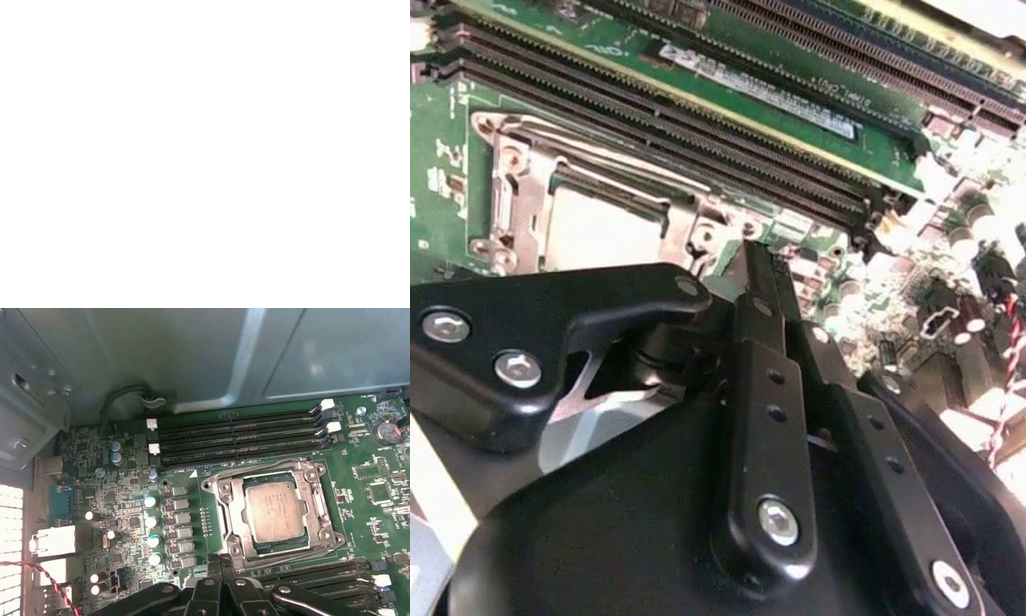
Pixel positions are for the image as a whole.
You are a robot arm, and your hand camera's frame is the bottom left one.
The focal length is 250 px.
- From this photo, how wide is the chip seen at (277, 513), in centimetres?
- 4.1 cm
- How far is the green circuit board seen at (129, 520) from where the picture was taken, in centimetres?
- 19.0 cm
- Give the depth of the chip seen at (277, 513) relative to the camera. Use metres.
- 0.189 m
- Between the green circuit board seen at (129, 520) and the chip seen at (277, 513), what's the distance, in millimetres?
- 111 mm
